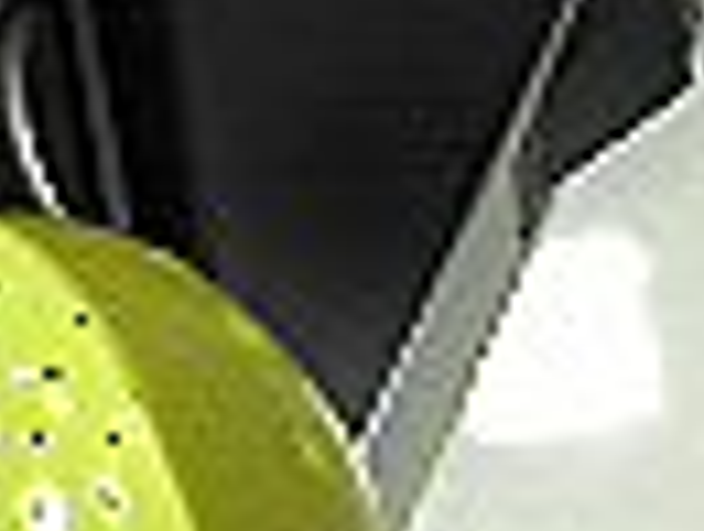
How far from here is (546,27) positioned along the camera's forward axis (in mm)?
398

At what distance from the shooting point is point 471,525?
29.56 inches

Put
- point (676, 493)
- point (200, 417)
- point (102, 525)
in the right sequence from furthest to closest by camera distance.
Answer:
point (676, 493) > point (102, 525) > point (200, 417)

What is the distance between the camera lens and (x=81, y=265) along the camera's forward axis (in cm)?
17.4

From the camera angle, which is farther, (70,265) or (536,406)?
(536,406)

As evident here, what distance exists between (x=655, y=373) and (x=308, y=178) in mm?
392

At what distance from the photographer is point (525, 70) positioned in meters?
0.399

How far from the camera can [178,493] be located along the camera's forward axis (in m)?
0.139

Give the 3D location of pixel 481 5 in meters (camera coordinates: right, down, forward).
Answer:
(0.048, -0.100, 0.404)

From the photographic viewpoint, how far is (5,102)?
36.9cm

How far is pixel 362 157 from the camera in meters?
0.411

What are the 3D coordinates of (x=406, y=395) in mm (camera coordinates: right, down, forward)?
(22, 56, 427)

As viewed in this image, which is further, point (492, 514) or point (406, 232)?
point (492, 514)

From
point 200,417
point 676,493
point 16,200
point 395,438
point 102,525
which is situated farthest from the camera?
point 676,493

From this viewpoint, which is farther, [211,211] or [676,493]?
[676,493]

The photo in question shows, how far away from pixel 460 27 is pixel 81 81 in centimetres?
15.3

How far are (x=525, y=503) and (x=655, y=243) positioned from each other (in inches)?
8.10

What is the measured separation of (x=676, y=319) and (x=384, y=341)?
0.364 meters

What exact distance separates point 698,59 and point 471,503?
0.387 m

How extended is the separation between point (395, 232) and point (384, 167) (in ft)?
0.087

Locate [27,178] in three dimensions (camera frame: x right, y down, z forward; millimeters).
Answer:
(-126, -34, 370)

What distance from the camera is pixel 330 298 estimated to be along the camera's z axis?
0.413 metres

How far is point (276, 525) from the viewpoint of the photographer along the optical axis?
0.149m
